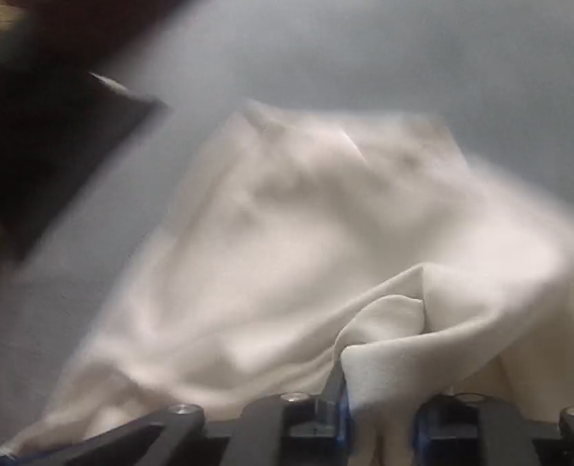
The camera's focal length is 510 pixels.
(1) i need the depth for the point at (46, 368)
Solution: 340 mm
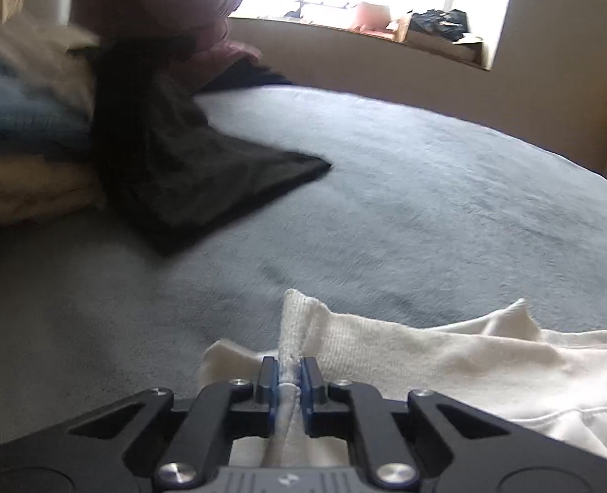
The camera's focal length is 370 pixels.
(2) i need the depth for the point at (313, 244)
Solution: 279 mm
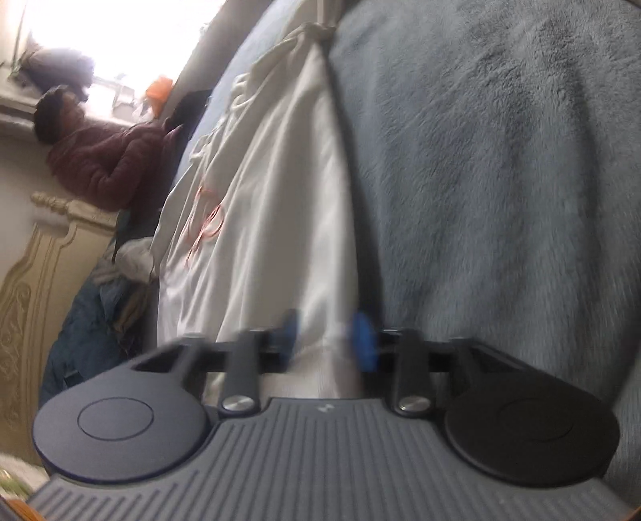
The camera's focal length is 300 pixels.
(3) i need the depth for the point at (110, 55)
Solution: 1524 mm
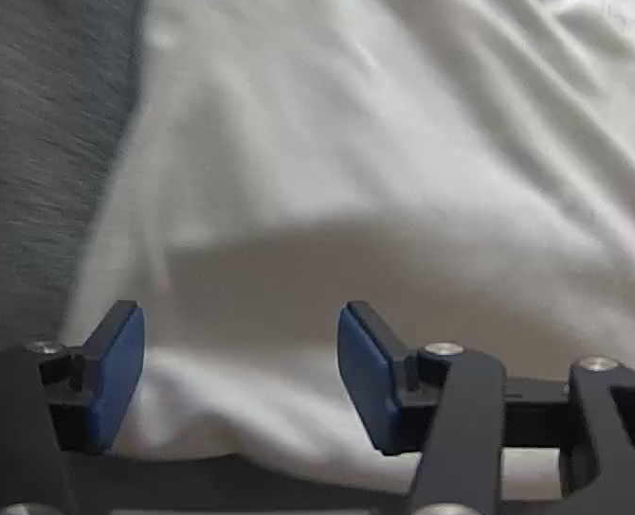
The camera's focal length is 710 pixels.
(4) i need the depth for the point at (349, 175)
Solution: 206 mm
